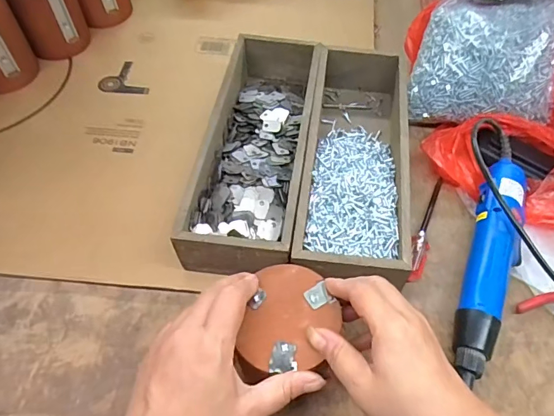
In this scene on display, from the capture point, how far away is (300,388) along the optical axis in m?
0.28

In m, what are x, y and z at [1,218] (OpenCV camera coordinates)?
(-0.271, 0.011, 0.458)

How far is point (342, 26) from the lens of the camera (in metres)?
0.63

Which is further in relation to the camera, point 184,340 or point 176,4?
point 176,4

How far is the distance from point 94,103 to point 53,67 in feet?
0.27

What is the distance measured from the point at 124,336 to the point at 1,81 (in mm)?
349

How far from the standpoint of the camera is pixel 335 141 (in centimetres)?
48.9

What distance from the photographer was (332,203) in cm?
41.0

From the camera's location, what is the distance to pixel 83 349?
1.296ft

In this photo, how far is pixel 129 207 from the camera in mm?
462

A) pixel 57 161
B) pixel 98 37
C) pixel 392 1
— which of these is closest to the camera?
pixel 57 161

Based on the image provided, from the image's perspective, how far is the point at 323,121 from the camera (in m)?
0.52

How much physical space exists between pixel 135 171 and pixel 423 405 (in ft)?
1.22

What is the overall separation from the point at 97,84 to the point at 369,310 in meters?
0.46

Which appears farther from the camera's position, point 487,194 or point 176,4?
point 176,4

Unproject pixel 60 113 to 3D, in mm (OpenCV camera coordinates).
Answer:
(-250, -109, 533)

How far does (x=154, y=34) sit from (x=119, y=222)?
0.972 feet

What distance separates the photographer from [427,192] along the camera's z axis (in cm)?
48.2

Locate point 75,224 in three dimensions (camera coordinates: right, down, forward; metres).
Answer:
(-0.201, 0.017, 0.457)

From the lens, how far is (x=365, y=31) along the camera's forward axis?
0.63m

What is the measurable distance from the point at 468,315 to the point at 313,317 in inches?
6.25

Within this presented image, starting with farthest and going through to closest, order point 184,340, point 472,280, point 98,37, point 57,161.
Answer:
point 98,37 → point 57,161 → point 472,280 → point 184,340

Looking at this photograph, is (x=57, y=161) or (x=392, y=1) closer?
(x=57, y=161)
